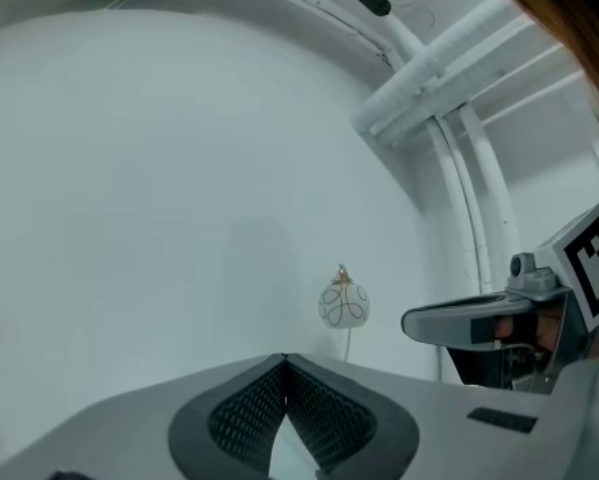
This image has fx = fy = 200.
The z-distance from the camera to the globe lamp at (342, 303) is 46 cm.
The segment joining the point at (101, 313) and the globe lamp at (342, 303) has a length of 61 cm.
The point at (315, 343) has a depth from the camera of 65 cm.
